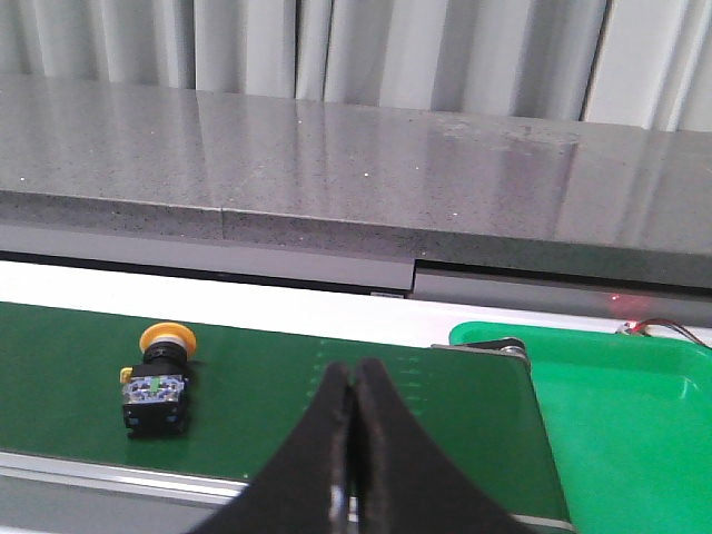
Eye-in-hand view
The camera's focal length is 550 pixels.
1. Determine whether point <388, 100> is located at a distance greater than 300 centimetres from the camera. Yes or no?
No
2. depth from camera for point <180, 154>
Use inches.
Point <180, 154> has a depth from the camera of 30.6 inches.
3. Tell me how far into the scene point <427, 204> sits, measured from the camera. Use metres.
The distance from the camera to point <427, 204> is 0.664 metres.
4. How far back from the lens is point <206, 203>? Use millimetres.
The distance between the lens and point <206, 203> is 625 millimetres.
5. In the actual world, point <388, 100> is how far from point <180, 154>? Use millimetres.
A straight line from point <388, 100> to point <180, 154> would be 535 millimetres long.
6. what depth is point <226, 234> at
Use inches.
The distance between the lens and point <226, 234> is 24.4 inches.
